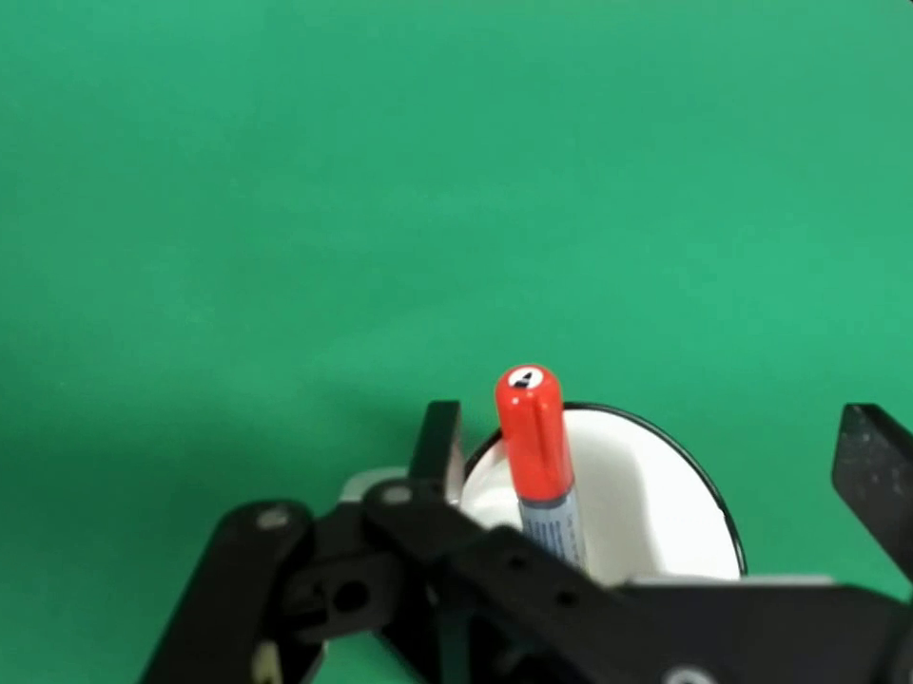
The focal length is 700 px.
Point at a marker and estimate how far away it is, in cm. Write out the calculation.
Position in the image: (525, 392)
Edge pixels: (512, 473), (570, 463)
Apparent size = sqrt((570 - 512)**2 + (473 - 463)**2) = 59 px
Real size ~ 1.6 cm
Depth = focal length * real size / apparent size = 700 * 1.6 / 59 = 19.0 cm
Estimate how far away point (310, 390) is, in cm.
26.4
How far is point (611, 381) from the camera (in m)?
0.32
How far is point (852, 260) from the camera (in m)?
0.42
